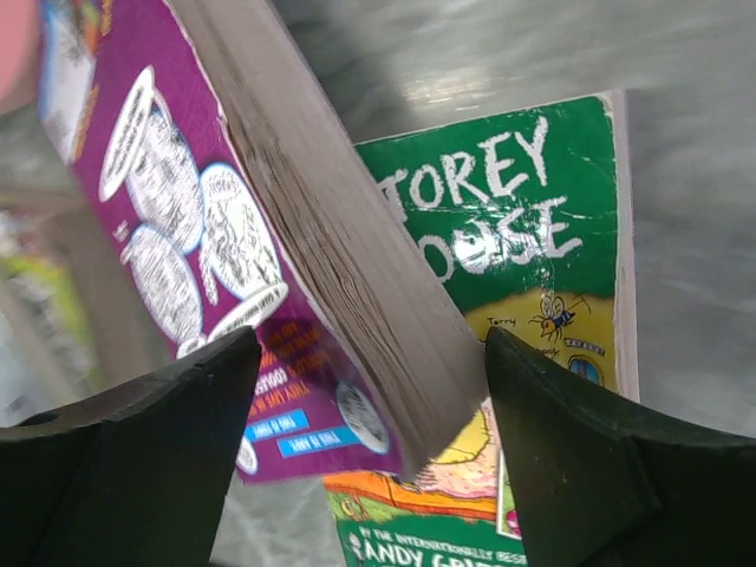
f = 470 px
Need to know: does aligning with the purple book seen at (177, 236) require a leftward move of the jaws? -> Yes.
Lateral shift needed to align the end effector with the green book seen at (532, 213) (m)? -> 0.045 to the right
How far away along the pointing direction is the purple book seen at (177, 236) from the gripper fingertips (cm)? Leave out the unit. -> 3.8
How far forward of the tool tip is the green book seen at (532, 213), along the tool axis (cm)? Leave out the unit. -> 1.5
